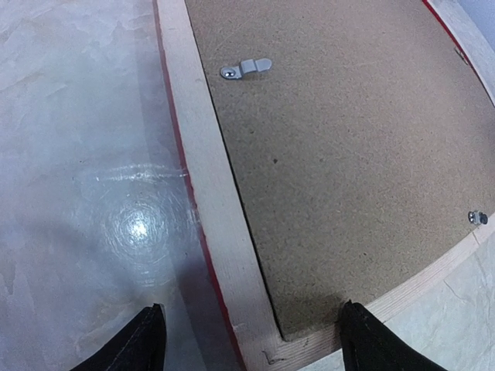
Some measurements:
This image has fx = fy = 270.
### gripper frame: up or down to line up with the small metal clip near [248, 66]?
up

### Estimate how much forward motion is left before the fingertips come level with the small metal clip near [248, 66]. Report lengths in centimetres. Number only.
8.5

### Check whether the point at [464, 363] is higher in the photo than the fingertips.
no

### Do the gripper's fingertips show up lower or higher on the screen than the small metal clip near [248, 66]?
lower

